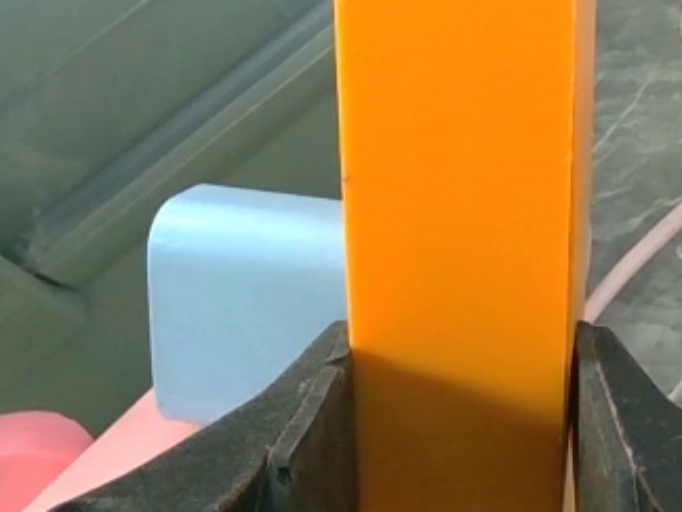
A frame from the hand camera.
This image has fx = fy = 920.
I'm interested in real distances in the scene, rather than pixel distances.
What's the length of the vector from the spot at (118, 218) to the spot at (371, 228)?

~22.8 cm.

What's the z-distance of the spot at (342, 327) from the camera?

~14.5 cm.

The spot at (201, 45) vs the flat orange plastic plug located at (464, 110): is the first one nearer the camera?

No.

how about the spot at (278, 13), is it farther than 50 cm from the camera

No.

How much farther off is the spot at (118, 218) than the spot at (371, 228)?

~21.4 cm.

what depth is the spot at (436, 266) at

~11.9 cm.

